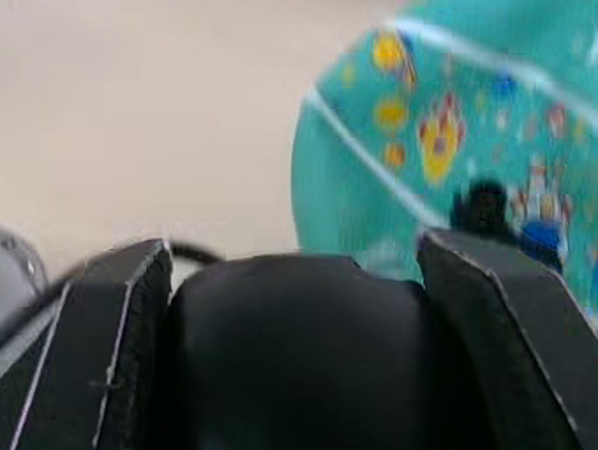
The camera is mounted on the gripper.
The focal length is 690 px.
Point (454, 306) is at a depth of three inches.
As the crow flies, point (591, 272) to point (207, 276) is seven inches.
The picture puts point (316, 360) at a depth of three inches.
The depth of point (207, 276) is three inches.
